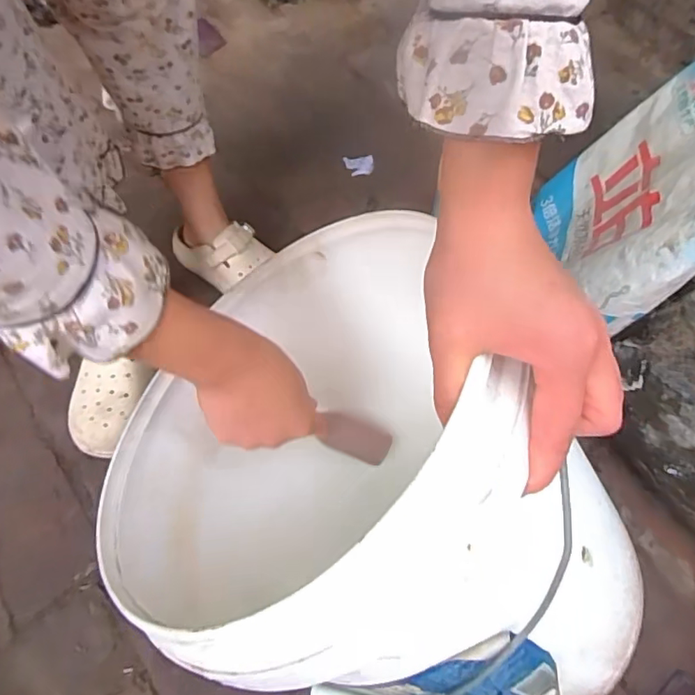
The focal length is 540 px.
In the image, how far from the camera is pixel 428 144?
0.968 m

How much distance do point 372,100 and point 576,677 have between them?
3.190ft

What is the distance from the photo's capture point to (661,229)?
50.8 cm

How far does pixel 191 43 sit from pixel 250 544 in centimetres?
56.4

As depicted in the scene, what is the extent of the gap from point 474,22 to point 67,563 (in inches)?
25.58

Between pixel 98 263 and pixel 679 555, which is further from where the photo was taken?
pixel 679 555

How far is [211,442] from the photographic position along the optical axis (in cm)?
46.5

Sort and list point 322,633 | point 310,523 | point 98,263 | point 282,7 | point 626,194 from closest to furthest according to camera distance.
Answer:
point 322,633 → point 98,263 → point 310,523 → point 626,194 → point 282,7

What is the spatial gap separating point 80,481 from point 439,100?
624 millimetres

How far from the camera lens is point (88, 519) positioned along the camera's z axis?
63.2cm

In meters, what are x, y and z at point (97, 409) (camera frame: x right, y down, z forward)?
(-0.305, 0.076, 0.653)

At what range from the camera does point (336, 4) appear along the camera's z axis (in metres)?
1.239

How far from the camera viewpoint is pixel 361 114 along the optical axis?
1.035 meters

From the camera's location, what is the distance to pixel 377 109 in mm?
1011

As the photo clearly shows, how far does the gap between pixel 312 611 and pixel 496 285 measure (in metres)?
0.171

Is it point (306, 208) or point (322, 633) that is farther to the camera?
point (306, 208)

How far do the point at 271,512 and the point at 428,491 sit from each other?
13.75 inches

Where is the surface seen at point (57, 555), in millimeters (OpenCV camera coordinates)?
(-330, 236, 609)

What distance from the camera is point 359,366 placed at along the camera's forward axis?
0.554 meters

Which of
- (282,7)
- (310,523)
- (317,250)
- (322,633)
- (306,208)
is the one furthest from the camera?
(282,7)

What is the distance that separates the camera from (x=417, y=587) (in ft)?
0.843

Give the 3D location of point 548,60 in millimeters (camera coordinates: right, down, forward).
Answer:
(85, -122, 228)

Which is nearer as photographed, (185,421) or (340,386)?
(185,421)
